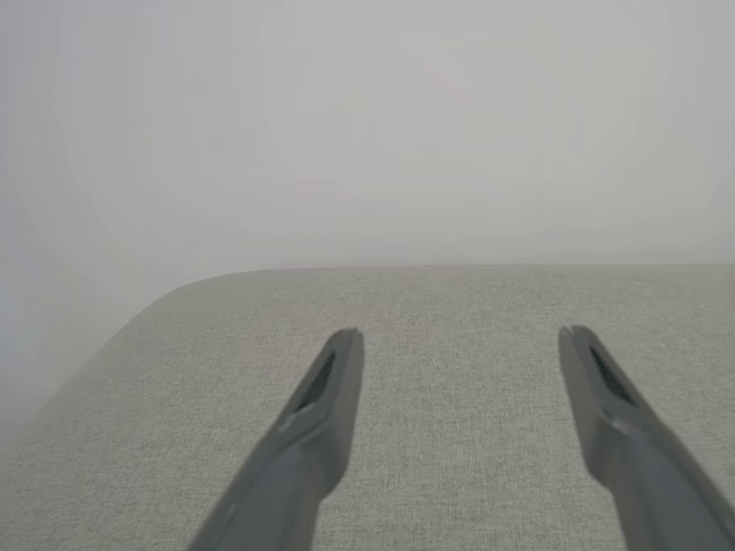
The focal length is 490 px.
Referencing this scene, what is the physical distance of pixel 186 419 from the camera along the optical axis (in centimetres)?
35.0

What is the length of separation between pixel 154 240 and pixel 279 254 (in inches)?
6.98

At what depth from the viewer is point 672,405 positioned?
276 mm

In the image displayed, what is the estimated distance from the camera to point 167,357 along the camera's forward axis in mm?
427

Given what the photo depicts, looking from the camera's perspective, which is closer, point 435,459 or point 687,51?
point 435,459

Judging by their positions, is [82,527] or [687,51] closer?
[82,527]

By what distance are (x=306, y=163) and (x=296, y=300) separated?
0.26 metres

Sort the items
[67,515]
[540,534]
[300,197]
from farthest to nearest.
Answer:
1. [300,197]
2. [67,515]
3. [540,534]

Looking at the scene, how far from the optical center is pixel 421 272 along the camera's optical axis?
1.637 feet

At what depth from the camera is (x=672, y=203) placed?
0.61 meters

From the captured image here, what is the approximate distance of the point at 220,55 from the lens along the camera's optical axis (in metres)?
0.62

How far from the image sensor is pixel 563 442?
268 mm

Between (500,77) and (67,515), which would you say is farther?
(500,77)

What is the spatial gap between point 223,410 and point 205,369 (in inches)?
2.27

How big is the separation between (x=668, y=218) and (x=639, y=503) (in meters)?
0.68

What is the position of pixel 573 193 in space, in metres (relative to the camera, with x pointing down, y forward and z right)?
(-0.111, 0.627, 0.274)

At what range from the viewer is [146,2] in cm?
60.5

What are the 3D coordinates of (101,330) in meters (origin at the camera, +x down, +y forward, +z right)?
(0.086, 0.864, -0.409)

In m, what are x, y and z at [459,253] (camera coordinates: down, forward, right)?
(-0.031, 0.694, 0.129)

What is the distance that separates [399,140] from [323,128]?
3.73 inches

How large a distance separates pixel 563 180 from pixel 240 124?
420mm

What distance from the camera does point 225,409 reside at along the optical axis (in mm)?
348

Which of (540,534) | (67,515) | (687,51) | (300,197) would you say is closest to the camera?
(540,534)
